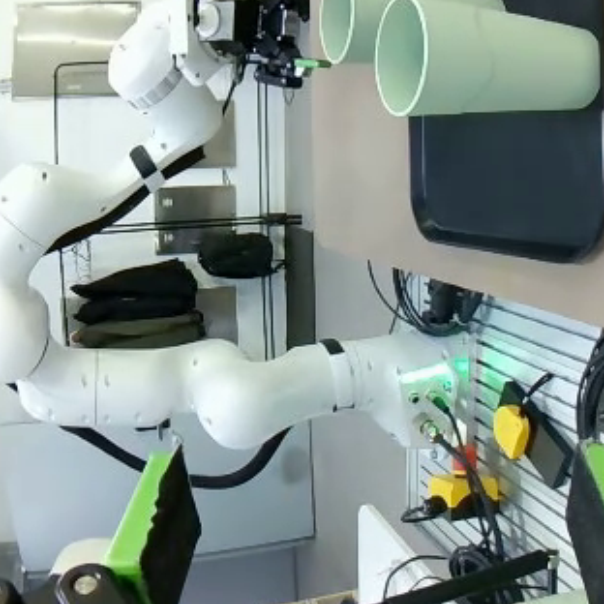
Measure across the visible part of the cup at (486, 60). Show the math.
True span ≈ 7.4 cm
Opposite edges: (486, 8), (486, 111)
Apparent span = 111 - 8 = 103 px
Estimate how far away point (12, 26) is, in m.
3.80
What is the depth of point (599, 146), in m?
0.52
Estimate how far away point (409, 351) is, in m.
1.05
